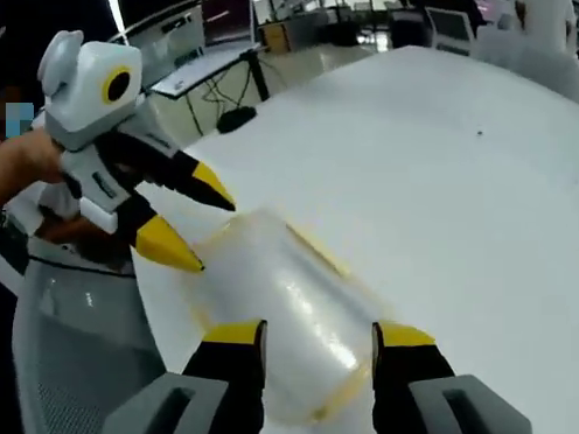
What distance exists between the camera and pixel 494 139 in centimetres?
30.9

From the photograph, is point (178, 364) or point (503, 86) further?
point (503, 86)

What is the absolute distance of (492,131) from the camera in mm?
324

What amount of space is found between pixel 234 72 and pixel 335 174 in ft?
12.115

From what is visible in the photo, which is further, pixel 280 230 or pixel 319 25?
pixel 319 25

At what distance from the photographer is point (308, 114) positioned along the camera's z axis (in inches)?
19.27

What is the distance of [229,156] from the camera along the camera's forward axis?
0.459m

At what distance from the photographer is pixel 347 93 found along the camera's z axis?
526 millimetres

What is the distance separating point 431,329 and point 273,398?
158mm

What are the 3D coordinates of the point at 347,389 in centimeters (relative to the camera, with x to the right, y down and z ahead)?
(4.6, 14.9, 17.2)

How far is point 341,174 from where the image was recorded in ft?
1.126

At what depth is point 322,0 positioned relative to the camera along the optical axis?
3583 mm

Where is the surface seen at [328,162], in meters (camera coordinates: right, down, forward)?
(0.059, -0.083, 0.367)

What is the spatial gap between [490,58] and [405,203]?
910 mm

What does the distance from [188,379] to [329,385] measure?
16.9 centimetres

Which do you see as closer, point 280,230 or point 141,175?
point 141,175

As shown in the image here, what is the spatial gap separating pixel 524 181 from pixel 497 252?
0.154 metres

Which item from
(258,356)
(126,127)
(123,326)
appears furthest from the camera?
(123,326)

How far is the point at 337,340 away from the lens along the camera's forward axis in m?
0.205

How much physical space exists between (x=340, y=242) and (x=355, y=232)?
0.021m

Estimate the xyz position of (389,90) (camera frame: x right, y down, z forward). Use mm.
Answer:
(230, -302, 496)

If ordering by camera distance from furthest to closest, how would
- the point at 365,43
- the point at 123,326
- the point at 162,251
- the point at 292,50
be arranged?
the point at 292,50, the point at 365,43, the point at 123,326, the point at 162,251

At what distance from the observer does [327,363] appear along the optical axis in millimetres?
192
